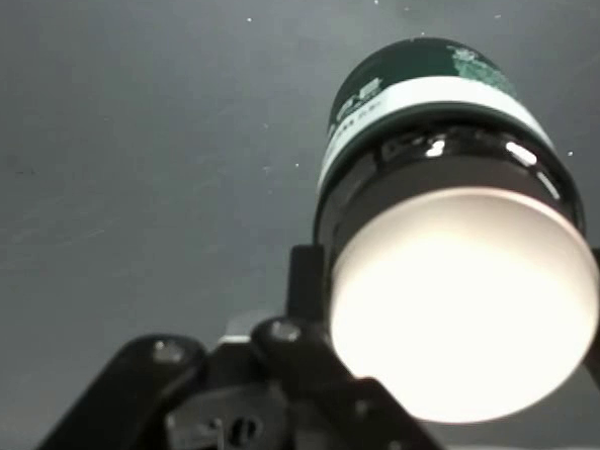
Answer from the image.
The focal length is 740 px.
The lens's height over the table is 37.4 centimetres.
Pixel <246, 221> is 0.0 centimetres above the table.
